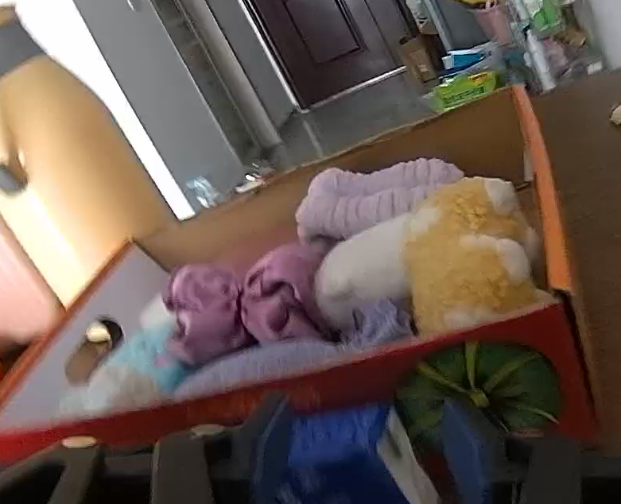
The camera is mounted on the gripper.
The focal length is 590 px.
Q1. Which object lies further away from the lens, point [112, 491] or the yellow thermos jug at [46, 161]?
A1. The yellow thermos jug at [46, 161] is the farther one.

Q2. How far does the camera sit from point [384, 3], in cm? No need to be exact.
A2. 422 cm or so.

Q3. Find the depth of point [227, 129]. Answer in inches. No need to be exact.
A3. Estimated at 146 in.

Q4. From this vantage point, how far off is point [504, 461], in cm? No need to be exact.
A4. About 9 cm.

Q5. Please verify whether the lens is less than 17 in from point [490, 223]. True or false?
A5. True.

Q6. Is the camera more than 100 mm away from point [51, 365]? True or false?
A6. True.

